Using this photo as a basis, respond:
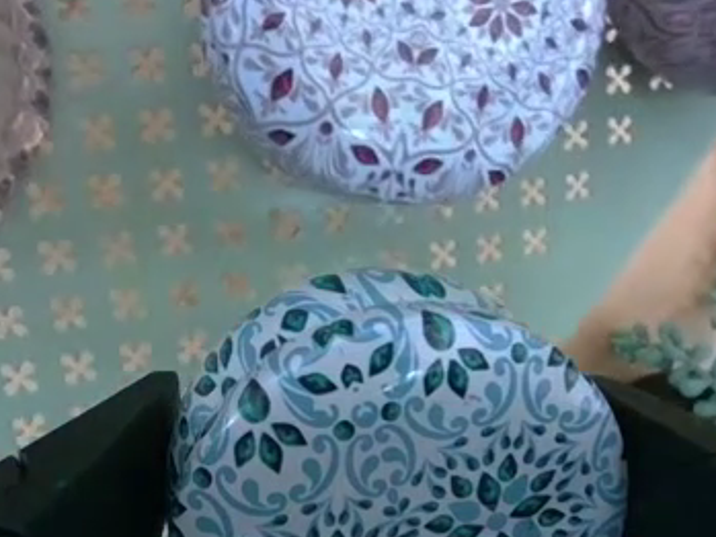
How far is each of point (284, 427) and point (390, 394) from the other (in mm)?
13

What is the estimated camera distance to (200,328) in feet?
0.420

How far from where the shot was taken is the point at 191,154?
0.122 metres

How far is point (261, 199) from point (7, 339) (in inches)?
2.10

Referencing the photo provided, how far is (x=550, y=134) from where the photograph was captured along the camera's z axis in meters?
0.108

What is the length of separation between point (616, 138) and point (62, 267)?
0.117m

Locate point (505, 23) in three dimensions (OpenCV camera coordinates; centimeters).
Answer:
(2.2, -3.6, 10.1)

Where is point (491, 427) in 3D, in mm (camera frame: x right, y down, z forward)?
(16, 19, 81)

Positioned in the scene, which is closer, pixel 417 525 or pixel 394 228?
pixel 417 525

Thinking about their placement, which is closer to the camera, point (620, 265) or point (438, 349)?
point (438, 349)

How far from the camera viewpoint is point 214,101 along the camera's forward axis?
0.121 metres

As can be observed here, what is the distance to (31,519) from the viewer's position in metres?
0.059

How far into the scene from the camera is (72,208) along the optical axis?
117 mm

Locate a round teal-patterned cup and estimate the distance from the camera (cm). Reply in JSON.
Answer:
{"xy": [401, 466], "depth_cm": 7.9}

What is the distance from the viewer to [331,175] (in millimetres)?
98

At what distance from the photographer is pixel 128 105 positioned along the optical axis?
0.384ft

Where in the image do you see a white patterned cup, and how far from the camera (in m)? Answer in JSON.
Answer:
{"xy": [403, 35], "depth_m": 0.097}

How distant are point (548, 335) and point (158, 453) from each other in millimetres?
95

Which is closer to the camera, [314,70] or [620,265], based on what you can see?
[314,70]
